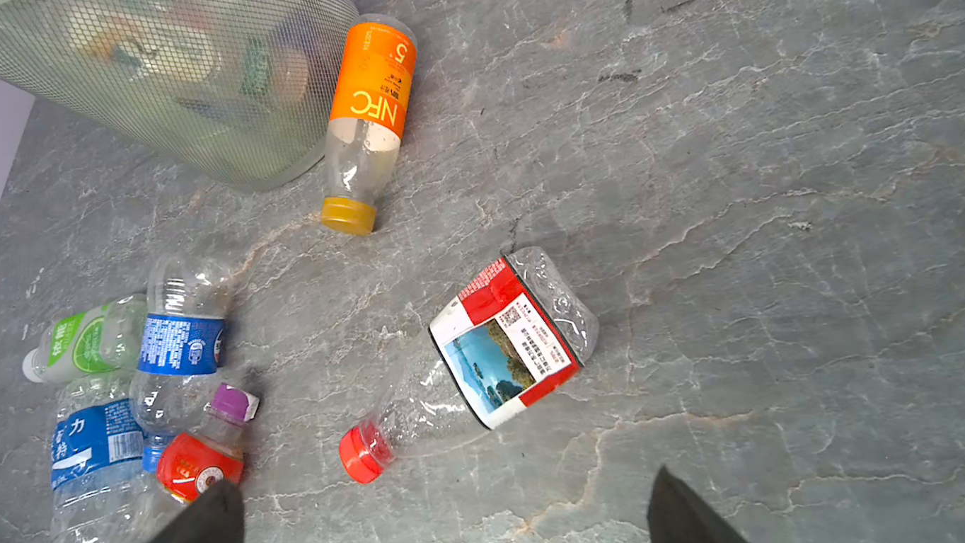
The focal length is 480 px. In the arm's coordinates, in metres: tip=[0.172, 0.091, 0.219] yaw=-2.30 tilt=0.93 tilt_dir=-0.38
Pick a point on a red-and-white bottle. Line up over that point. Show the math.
Red-and-white bottle: at (509, 347)
Going straight down, the gripper lands at: (594, 464)
Gap right in the picture ~ -0.034 m
Gap up in the picture ~ 0.058 m
Picture right, in the arm's axes = (cos(yaw), sin(yaw)) = (cos(-2.30), sin(-2.30)) = (-0.666, -0.746)
Picture up, in the arm's axes = (-sin(yaw), cos(yaw)) = (0.746, -0.666)
Move = gap right * picture right + gap up * picture up = -0.034 * (-0.666, -0.746) + 0.058 * (0.746, -0.666) = (0.066, -0.013) m
Goal = tip + move = (0.172, 0.091) + (0.066, -0.013) = (0.238, 0.078) m
Distance to move = sqrt(0.066**2 + (-0.013)**2) = 0.067 m
Lined up to begin with (within 0.02 m)? 0.067 >= 0.02, so no
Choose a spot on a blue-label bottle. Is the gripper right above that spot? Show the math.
Blue-label bottle: at (90, 442)
Going straight down, the gripper lands at: (594, 464)
Gap right in the picture ~ -0.365 m
Gap up in the picture ~ 0.012 m
Picture right, in the arm's axes = (cos(yaw), sin(yaw)) = (cos(-2.30), sin(-2.30)) = (-0.666, -0.746)
Picture up, in the arm's axes = (-sin(yaw), cos(yaw)) = (0.746, -0.666)
Move = gap right * picture right + gap up * picture up = -0.365 * (-0.666, -0.746) + 0.012 * (0.746, -0.666) = (0.252, 0.264) m
Goal = tip + move = (0.172, 0.091) + (0.252, 0.264) = (0.424, 0.355) m
Distance to move = sqrt(0.252**2 + 0.264**2) = 0.365 m
Lined up (within 0.02 m)? 0.365 >= 0.02, so no
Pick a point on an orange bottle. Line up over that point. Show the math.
Orange bottle: at (369, 95)
Going straight down, the gripper lands at: (594, 464)
Gap right in the picture ~ -0.128 m
Gap up in the picture ~ 0.237 m
Picture right, in the arm's axes = (cos(yaw), sin(yaw)) = (cos(-2.30), sin(-2.30)) = (-0.666, -0.746)
Picture up, in the arm's axes = (-sin(yaw), cos(yaw)) = (0.746, -0.666)
Move = gap right * picture right + gap up * picture up = -0.128 * (-0.666, -0.746) + 0.237 * (0.746, -0.666) = (0.262, -0.062) m
Goal = tip + move = (0.172, 0.091) + (0.262, -0.062) = (0.434, 0.029) m
Distance to move = sqrt(0.262**2 + (-0.062)**2) = 0.269 m
Lined up to begin with (within 0.02 m)? 0.269 >= 0.02, so no
